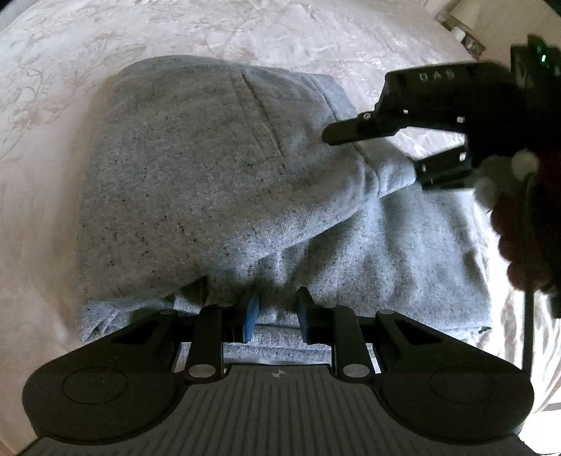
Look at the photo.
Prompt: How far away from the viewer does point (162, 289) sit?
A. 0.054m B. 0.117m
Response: B.

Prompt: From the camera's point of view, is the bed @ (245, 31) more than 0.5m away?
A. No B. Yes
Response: A.

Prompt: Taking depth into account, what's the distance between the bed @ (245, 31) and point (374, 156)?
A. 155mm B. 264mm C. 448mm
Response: B.

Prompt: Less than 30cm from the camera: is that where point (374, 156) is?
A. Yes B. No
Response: A.

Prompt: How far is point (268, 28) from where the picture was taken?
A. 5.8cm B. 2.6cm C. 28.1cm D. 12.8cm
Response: C.

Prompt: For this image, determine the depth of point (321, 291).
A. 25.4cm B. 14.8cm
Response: B.

